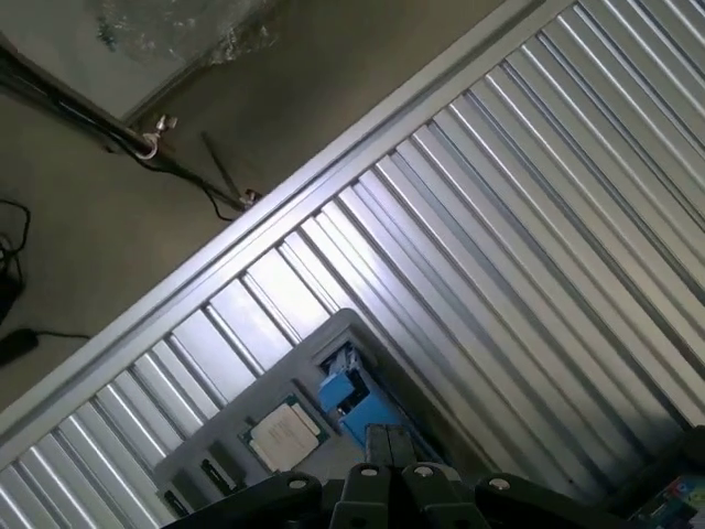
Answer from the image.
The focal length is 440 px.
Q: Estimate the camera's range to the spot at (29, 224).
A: It's roughly 1.213 metres from the lens.
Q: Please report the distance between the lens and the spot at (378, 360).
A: Estimated at 0.342 metres.
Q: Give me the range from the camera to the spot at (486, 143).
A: Around 0.360 metres.
